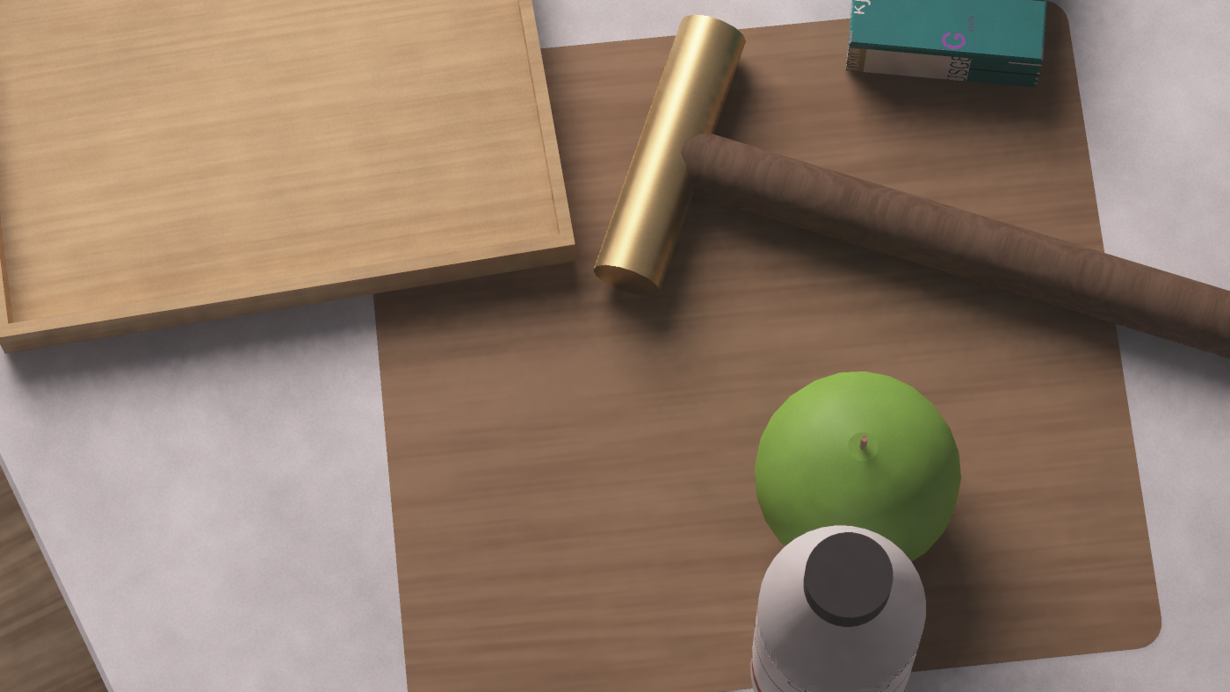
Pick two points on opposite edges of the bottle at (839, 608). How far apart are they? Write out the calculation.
Physical span ≈ 5.8 cm
Opposite edges: (757, 608), (925, 608)
Span in pixels = 925 - 757 = 168 px
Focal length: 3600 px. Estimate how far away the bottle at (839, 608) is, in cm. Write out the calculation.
Distance from the camera = focal length × physical span / span in pixels = 3600 × 5.8 / 168 = 124.3 cm
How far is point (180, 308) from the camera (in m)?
1.383
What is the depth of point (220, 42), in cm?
143.5
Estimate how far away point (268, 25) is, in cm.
143.7
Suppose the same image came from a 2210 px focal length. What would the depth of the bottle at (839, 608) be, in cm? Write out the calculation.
Distance from the camera = focal length × physical span / span in pixels = 2210 × 5.8 / 168 = 76.3 cm
